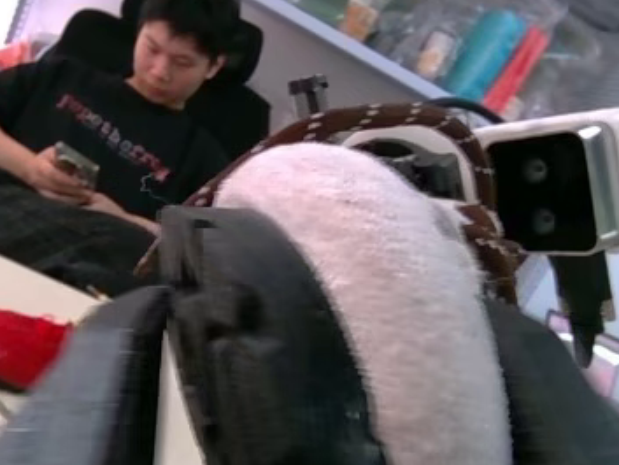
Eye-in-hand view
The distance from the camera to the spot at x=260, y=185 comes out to 8.6 centimeters.
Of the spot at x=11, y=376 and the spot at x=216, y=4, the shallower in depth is the spot at x=11, y=376.
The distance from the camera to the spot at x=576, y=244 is 23.7 centimeters.
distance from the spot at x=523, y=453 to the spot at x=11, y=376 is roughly 51.2 centimeters
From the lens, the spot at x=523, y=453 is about 6.2 centimeters away.
